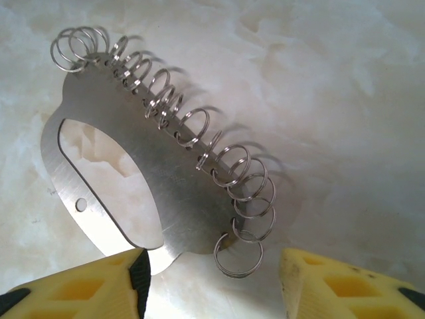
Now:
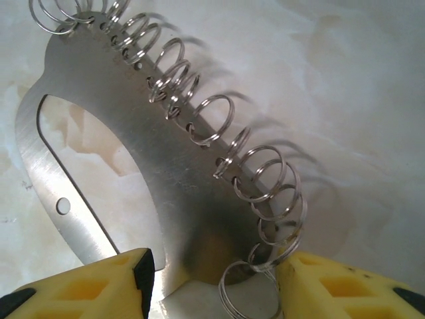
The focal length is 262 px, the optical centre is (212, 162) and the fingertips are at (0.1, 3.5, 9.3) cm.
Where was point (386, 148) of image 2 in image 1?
[325, 138]
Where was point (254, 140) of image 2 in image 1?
[227, 141]
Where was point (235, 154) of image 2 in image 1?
[210, 150]
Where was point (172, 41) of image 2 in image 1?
[161, 71]
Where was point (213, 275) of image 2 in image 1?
[201, 247]
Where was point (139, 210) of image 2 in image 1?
[141, 202]
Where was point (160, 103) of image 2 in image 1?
[153, 118]
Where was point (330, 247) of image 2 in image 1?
[290, 217]
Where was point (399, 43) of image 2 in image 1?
[328, 60]
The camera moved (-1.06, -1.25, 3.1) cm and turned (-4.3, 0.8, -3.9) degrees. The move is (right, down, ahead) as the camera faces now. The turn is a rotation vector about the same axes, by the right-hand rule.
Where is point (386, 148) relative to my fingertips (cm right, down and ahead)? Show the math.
In image 1: (325, 138)
Lens distortion: small
Without the rotation = (325, 138) rotated by (4.3, -0.8, 3.9) degrees = (324, 126)
Disparity in x = 324 - 386 = -62 px
Pixels from centre = 324 - 212 = 112 px
Depth = (focal length * move right - pixels from centre * move ahead) / disparity = (262 * (-1.06) - 112 * 3.1) / (-62) = (-277.72 - 347.2) / (-62) = -624.92 / (-62) = 10.1 cm
Right of the camera = (x - centre x) * depth / focal length = (386 - 212) * 10.1 / 262 = 6.7 cm
Down from the camera = (y - centre y) * depth / focal length = (148 - 162) * 10.1 / 262 = -0.5 cm
From the fingertips = (right, down, depth) - fingertips = (6.7, -0.5, 10.1) - (0.1, 3.5, 9.3) = (6.6, -4.0, 0.8) cm
Would closing now pinch that exact spot? no
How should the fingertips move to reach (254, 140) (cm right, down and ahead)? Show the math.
In image 1: (227, 141)
Lens distortion: small
Without the rotation = (227, 141) rotated by (4.3, -0.8, 3.9) degrees = (226, 122)
Disparity in x = 226 - 254 = -28 px
Pixels from centre = 226 - 212 = 14 px
Depth = (focal length * move right - pixels from centre * move ahead) / disparity = (262 * (-1.06) - 14 * 3.1) / (-28) = (-277.72 - 43.4) / (-28) = -321.12 / (-28) = 11.5 cm
Right of the camera = (x - centre x) * depth / focal length = (254 - 212) * 11.5 / 262 = 1.8 cm
Down from the camera = (y - centre y) * depth / focal length = (140 - 162) * 11.5 / 262 = -1.0 cm
From the fingertips = (right, down, depth) - fingertips = (1.8, -1.0, 11.5) - (0.1, 3.5, 9.3) = (1.7, -4.5, 2.2) cm
Would closing now pinch that exact spot? no
